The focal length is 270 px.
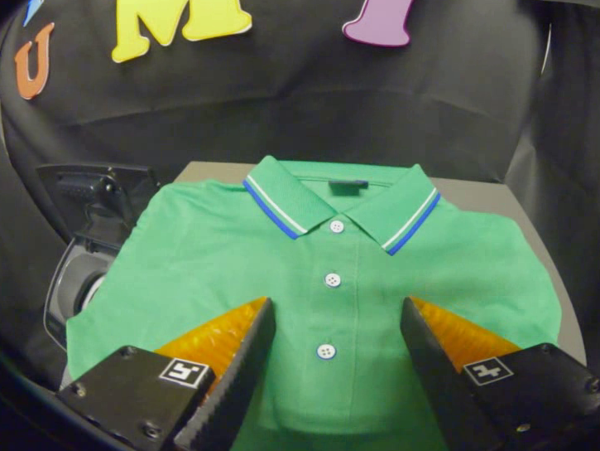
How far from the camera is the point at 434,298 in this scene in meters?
0.16

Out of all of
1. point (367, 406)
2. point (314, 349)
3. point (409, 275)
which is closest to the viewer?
point (367, 406)

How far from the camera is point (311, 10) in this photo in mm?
369

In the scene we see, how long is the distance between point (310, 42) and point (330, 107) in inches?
7.47

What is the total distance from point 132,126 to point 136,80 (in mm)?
159

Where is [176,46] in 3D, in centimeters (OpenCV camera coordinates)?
(-28.9, -42.5, 41.3)

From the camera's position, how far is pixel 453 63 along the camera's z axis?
42.0 cm

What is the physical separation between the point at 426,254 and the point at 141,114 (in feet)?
2.40

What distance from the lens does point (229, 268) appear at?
0.640ft

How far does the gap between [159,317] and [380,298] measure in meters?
0.15

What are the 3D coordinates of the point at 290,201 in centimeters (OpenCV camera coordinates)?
(-0.9, -2.3, 23.3)

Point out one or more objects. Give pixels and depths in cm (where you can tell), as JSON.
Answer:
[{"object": "grey table", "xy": [502, 198], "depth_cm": 25.2}, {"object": "dark washing machine", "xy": [80, 279]}, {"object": "collar", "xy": [341, 201], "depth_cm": 23.9}, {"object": "green polo shirt", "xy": [333, 288], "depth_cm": 17.6}]

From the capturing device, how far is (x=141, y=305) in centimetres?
17.2

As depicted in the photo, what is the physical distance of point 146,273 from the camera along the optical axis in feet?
0.64

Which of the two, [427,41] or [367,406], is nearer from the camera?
[367,406]

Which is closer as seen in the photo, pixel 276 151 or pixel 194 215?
pixel 194 215

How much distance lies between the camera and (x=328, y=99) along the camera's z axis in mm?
563

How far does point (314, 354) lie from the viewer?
0.14 meters
